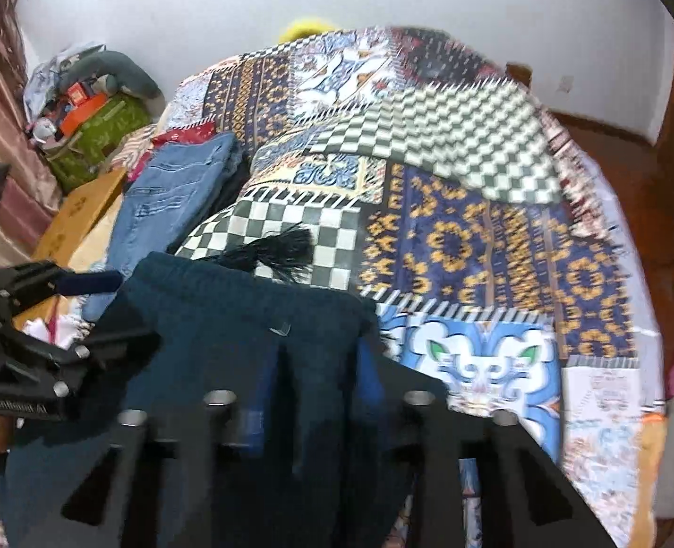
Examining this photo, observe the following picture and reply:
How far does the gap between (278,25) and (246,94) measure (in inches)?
34.00

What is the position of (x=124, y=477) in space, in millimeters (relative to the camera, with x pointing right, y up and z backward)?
(-45, -45, -39)

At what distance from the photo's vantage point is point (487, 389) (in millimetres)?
178

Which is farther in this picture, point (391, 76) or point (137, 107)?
point (137, 107)

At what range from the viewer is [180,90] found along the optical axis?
0.512 m

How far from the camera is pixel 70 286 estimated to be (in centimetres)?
14.0

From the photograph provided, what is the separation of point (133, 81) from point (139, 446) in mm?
1686

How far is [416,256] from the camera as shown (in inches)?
8.40

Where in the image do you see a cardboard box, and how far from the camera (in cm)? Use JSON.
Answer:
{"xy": [79, 219], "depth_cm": 50.7}

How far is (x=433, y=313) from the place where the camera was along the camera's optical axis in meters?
0.205

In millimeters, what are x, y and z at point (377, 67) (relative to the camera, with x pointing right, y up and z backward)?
(70, 328, -380)

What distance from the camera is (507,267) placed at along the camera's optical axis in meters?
0.219

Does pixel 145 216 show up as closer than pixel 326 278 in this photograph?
No

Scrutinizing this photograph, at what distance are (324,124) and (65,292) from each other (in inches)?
12.30

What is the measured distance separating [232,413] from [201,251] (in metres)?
0.177

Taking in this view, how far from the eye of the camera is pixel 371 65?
1.268 ft

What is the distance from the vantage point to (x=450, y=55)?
333 mm

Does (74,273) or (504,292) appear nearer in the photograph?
(74,273)
